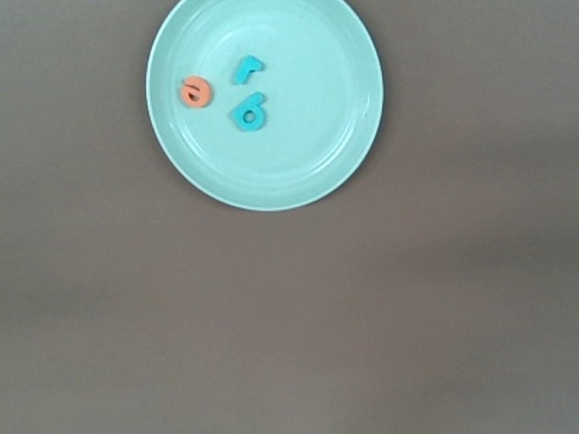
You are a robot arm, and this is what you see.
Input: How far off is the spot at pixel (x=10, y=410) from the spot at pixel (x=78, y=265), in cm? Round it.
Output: Approximately 20 cm.
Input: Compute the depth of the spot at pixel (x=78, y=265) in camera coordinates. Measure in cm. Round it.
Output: Approximately 56 cm.
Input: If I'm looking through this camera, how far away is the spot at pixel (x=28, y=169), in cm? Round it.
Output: Approximately 53 cm.
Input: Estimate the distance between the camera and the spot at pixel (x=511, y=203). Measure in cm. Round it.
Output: Approximately 53 cm.
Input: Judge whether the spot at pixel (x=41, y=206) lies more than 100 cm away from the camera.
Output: No.
